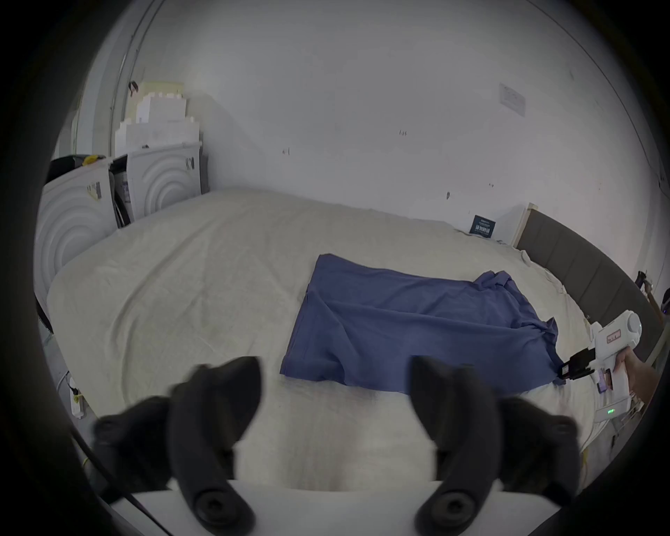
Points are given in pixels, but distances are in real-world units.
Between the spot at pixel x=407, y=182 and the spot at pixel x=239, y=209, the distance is 865 mm.
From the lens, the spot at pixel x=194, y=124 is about 823 mm away.
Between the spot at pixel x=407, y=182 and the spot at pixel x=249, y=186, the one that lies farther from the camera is the spot at pixel x=249, y=186.
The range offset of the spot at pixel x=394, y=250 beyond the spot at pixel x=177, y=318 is 331 mm.
